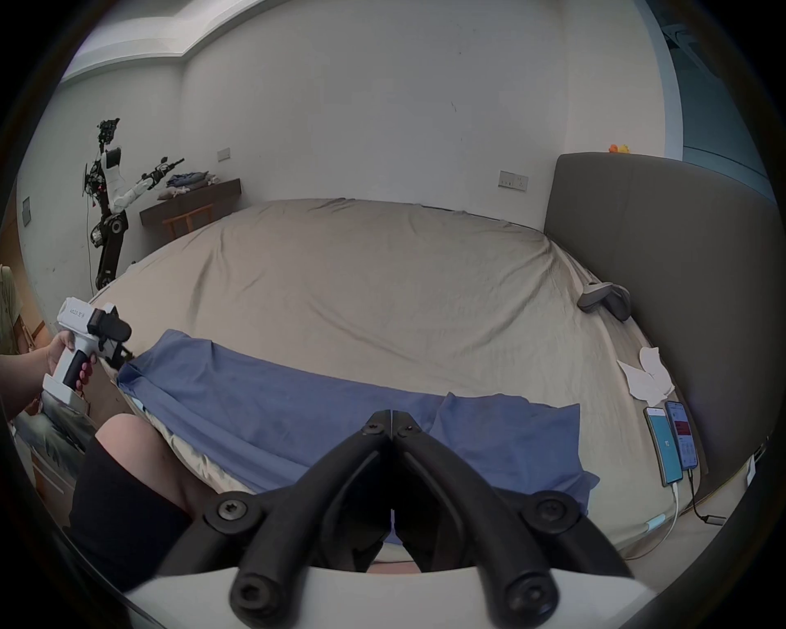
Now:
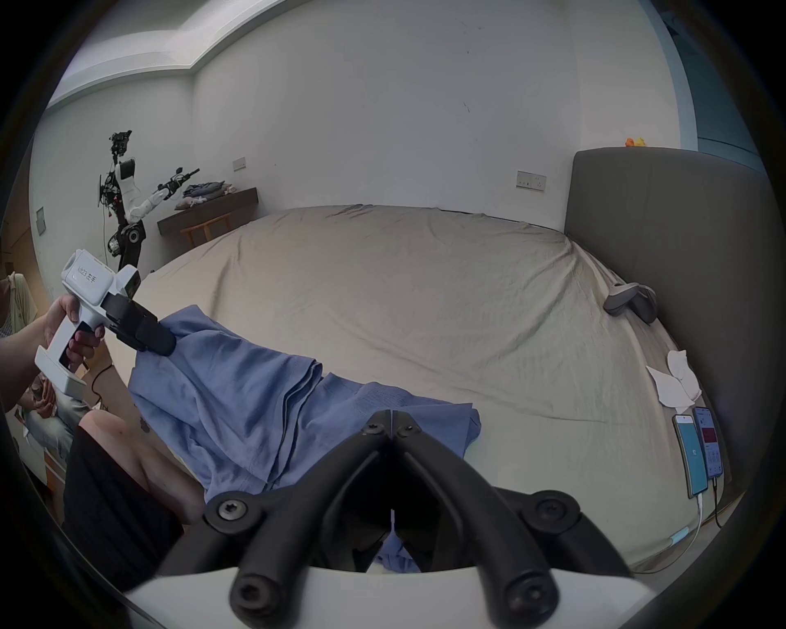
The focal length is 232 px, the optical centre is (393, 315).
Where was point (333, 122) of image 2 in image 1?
[319, 115]
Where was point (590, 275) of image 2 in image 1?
[565, 274]
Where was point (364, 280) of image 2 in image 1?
[345, 274]
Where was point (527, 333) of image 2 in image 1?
[501, 327]
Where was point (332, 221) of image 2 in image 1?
[314, 215]
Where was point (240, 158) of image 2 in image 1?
[225, 148]
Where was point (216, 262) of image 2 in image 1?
[199, 255]
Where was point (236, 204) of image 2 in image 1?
[219, 195]
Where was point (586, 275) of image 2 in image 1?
[561, 273]
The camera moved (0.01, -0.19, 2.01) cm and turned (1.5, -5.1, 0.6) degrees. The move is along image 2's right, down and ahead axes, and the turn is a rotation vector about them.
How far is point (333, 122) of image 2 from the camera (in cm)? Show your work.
In image 1: (319, 115)
Lens distortion: too large to triangulate
Depth by eye ≈ 112.3 cm
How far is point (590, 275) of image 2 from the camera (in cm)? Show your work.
In image 1: (565, 274)
Lens distortion: too large to triangulate
Depth by eye ≈ 57.5 cm
